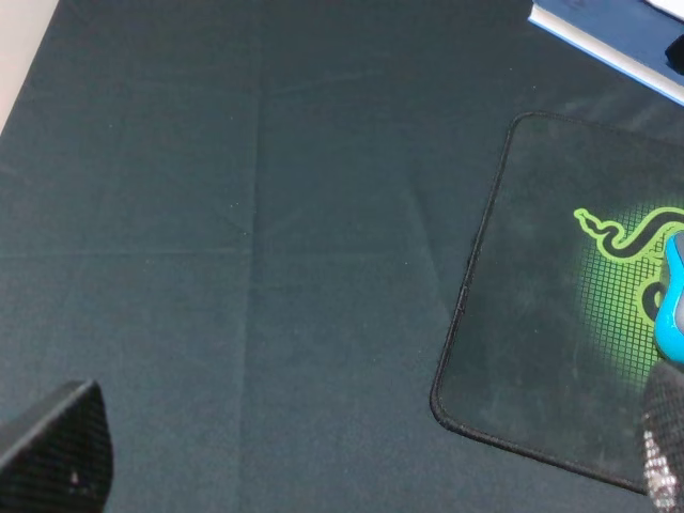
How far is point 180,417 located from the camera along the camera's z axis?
357 mm

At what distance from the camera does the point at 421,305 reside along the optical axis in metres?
0.39

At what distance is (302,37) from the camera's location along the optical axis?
52.1 centimetres

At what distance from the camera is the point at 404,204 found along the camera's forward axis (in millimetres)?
433

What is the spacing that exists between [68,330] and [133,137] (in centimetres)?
15.2

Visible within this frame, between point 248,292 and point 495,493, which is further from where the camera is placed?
point 248,292

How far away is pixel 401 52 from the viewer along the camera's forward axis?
51.1 centimetres

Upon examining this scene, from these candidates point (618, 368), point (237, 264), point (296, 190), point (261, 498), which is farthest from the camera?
point (296, 190)

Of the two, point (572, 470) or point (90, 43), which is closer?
point (572, 470)

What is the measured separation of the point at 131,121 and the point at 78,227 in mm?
94

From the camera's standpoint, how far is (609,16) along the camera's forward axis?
0.50 m

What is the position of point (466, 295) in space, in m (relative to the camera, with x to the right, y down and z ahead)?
(0.076, 0.025, 0.396)

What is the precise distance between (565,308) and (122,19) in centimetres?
40.9

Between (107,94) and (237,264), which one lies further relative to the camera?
(107,94)

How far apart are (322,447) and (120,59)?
0.34 m

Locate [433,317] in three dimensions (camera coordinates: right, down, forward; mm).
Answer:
(55, 38, 389)

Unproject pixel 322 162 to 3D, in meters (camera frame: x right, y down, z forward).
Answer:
(-0.014, -0.064, 0.453)

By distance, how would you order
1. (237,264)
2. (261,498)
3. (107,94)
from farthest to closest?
(107,94)
(237,264)
(261,498)

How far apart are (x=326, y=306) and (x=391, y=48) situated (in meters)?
0.23

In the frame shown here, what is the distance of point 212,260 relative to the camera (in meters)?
0.41

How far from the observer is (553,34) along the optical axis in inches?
20.46

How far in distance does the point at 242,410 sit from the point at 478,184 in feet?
0.71

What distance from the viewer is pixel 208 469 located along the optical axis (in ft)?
1.12
